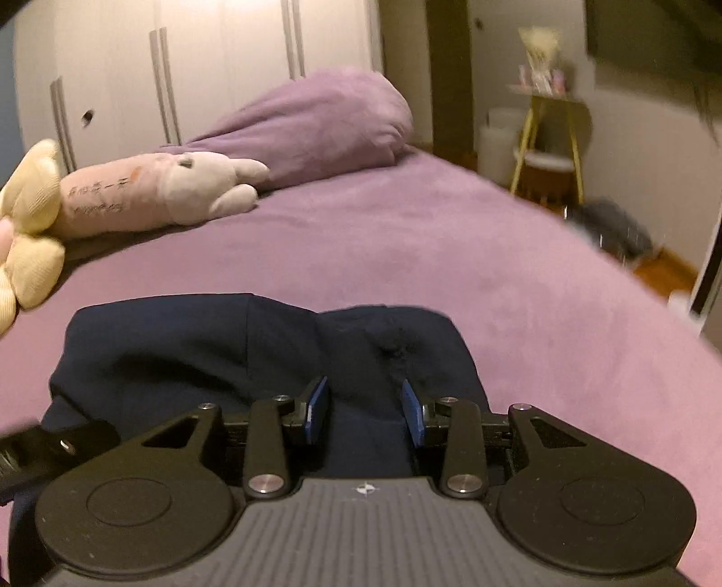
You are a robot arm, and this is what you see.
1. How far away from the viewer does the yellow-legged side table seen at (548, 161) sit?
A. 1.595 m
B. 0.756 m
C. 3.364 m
A.
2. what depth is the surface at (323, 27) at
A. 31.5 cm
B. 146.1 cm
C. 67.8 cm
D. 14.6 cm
B.
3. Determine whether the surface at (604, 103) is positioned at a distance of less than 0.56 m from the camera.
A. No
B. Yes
A.
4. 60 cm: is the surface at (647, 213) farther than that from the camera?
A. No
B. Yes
B.
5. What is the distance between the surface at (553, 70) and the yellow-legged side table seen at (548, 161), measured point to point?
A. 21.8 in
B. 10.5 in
A.
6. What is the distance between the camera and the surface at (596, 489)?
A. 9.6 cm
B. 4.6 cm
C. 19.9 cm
B.
